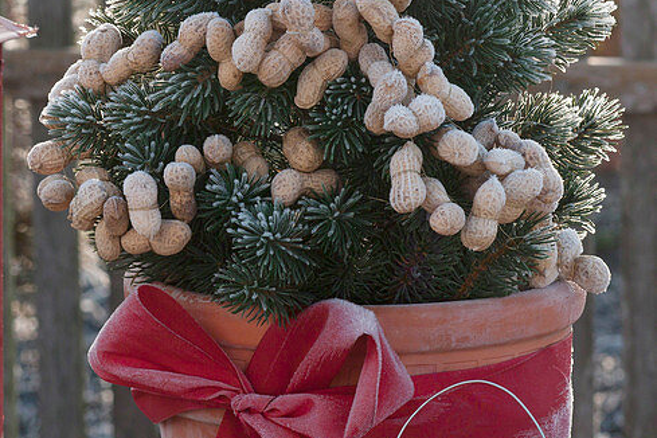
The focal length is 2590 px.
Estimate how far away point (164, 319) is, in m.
1.37
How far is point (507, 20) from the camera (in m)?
1.37
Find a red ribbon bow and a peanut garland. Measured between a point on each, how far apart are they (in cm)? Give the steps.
Red ribbon bow: at (268, 386), depth ≈ 134.2 cm
Peanut garland: at (301, 28), depth ≈ 134.5 cm
Offset across the image ≈ 18.6 cm
Depth offset = 134.5 − 134.2 = 0.3 cm
Distance = √(offset across the image² + depth offset²) = √(18.6² + 0.3²) = 18.6 cm
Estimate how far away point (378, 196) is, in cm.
137.6
